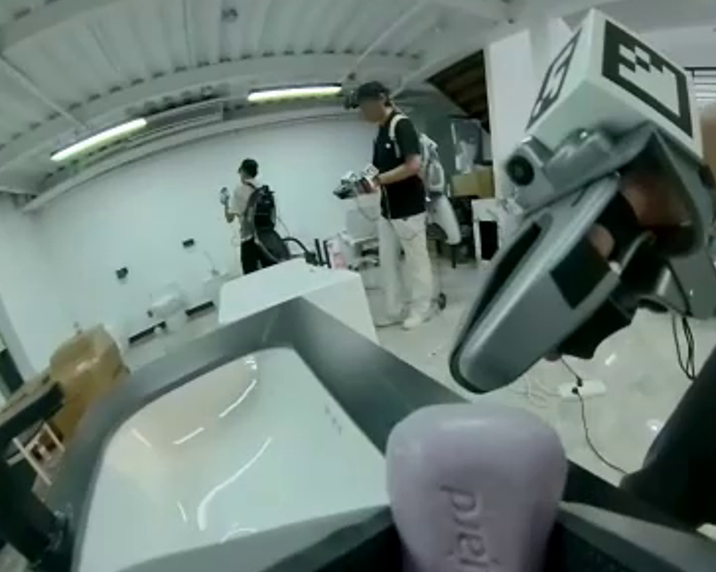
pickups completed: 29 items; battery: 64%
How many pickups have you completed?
I have completed 29 pickups.
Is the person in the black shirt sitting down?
No, that person is standing.
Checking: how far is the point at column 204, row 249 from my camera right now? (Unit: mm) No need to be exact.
4608 millimeters.
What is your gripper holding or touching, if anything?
A light purple bar
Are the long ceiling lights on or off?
The long ceiling lights are on.
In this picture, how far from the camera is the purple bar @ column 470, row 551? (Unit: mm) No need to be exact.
55 millimeters.
